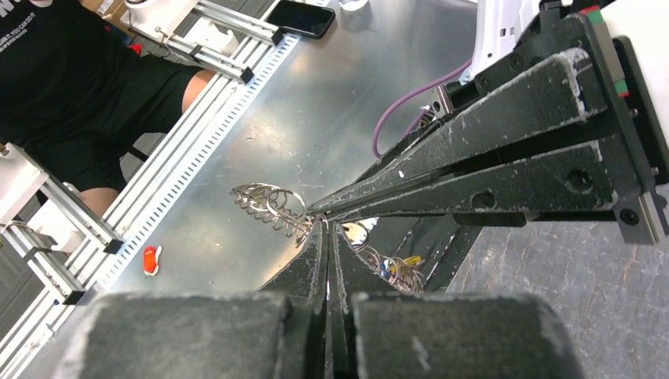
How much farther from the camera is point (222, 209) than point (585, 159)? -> About 525 mm.
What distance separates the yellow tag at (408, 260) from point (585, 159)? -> roughly 431 mm
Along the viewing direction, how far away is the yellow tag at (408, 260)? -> I'd say 515 mm.
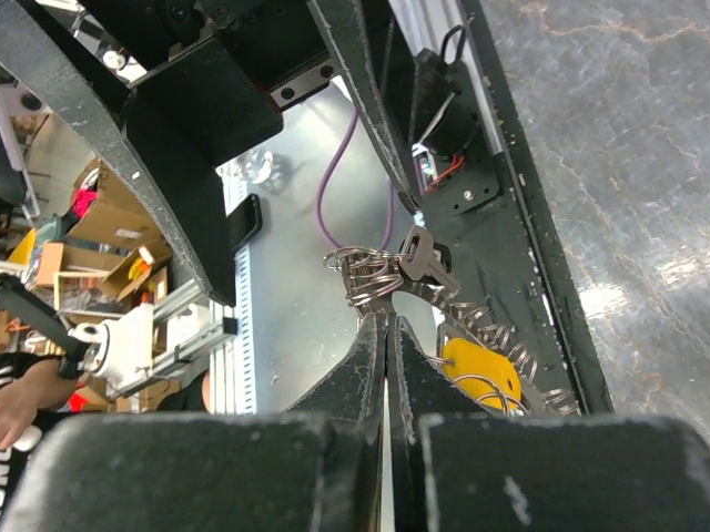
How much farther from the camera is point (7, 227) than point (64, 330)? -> About 4172 mm.
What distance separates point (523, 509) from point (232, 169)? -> roughly 944 mm
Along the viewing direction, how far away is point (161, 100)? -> I'd say 196 mm.
